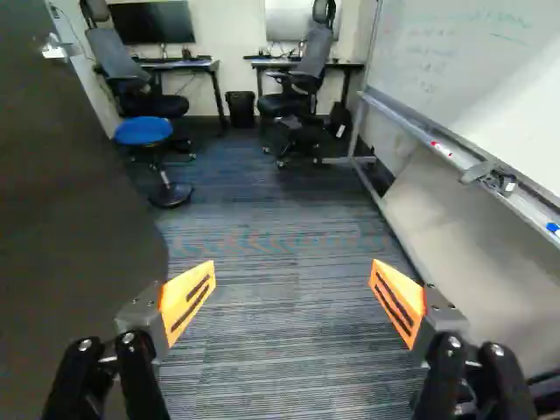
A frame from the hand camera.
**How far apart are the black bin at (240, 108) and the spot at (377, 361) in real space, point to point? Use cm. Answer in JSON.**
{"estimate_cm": 290.2}

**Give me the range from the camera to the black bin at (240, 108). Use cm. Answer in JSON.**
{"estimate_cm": 270.7}

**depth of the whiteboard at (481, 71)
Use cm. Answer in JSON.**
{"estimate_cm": 68.5}

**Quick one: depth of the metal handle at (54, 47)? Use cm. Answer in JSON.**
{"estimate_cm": 52.6}

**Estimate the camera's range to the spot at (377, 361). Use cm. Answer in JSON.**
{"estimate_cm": 86.9}

